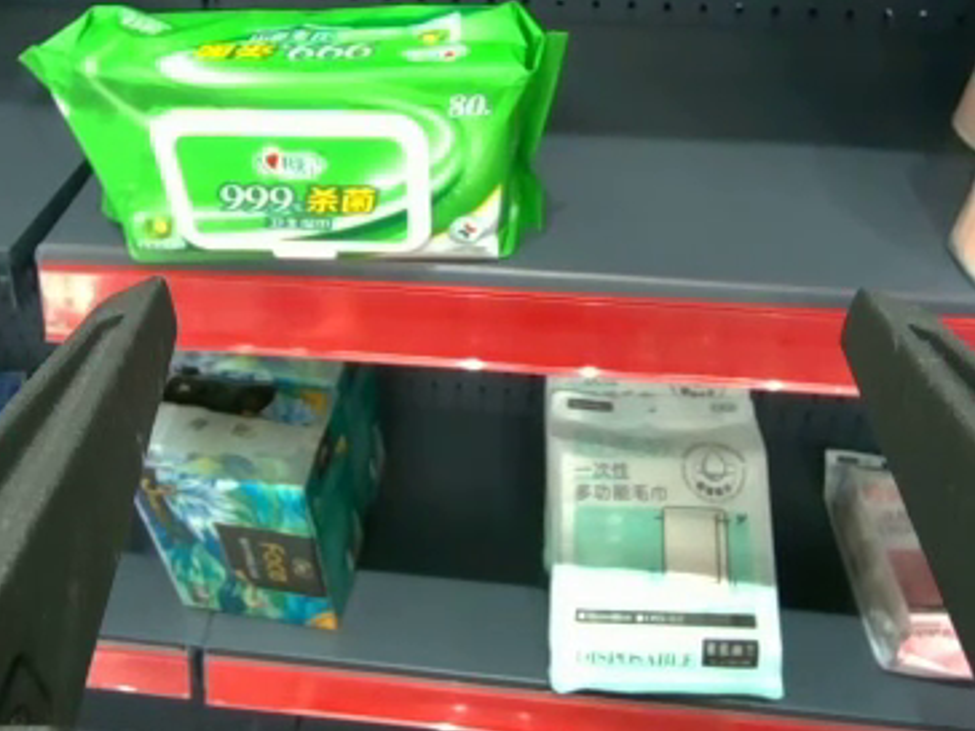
Output the position of the green wipes pack relative to the camera: x, y, z in centimeters, axes x right, y down, z forward. -5.9, -8.7, 35.0
